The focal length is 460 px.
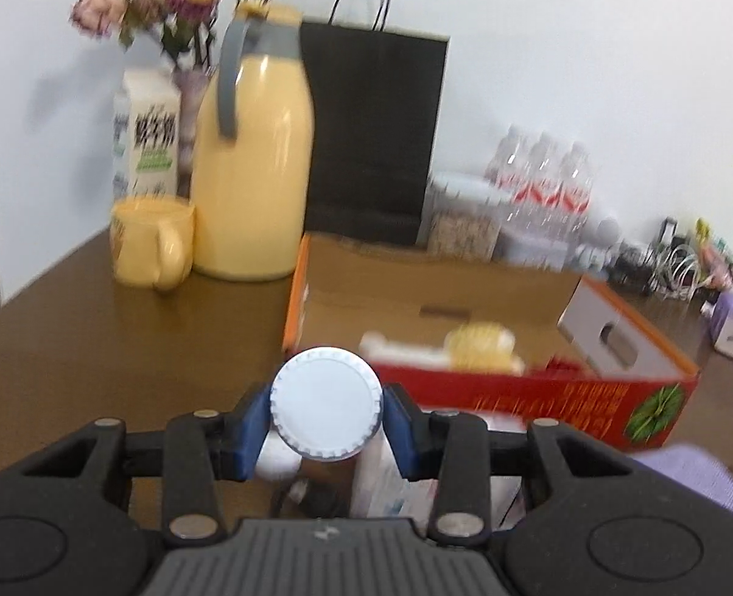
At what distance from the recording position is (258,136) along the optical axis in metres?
0.452

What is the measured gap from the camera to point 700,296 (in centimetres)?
76.2

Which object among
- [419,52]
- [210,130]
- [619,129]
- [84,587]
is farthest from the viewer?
[619,129]

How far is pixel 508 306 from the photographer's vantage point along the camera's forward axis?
51.3cm

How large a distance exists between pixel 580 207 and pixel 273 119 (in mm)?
551

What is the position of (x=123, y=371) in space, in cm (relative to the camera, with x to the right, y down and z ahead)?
(-18.8, 5.9, 31.5)

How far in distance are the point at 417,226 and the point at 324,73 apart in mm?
256

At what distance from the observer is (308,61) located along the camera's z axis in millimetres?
564

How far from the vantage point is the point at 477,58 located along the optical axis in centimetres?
66.9

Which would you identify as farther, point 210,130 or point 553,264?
point 553,264

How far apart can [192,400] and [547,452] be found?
0.903ft

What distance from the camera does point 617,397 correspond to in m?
0.290

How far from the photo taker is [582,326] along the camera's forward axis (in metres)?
0.483

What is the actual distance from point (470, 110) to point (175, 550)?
76.6 centimetres

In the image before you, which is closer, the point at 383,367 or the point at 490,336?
the point at 383,367

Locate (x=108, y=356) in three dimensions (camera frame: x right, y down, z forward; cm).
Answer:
(-20.9, 5.0, 32.6)

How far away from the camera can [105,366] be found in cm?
31.4

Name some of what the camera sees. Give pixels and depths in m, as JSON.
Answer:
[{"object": "tall yellow jug", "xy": [258, 168], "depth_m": 0.467}, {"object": "white ribbed cap", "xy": [326, 403], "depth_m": 0.132}, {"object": "yellow mug", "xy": [150, 247], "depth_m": 0.428}, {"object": "milk carton", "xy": [148, 137], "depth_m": 0.510}]
